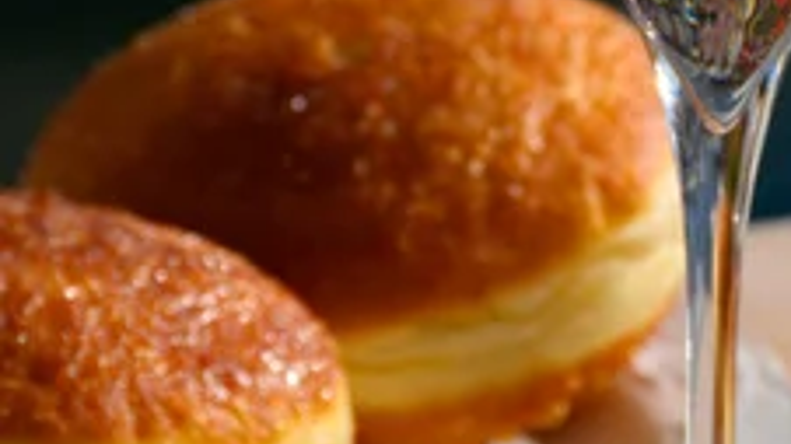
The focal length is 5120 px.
What is the depth value of the glazed doughnut near (404, 180) (centimetres)? Format: JSON
Answer: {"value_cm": 74.9}
closest to cam between point (663, 361) and point (78, 435)? Format: JSON
Answer: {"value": "point (78, 435)"}
Need the farther of point (691, 36) and point (502, 393) from the camera. Format: JSON
Answer: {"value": "point (502, 393)"}
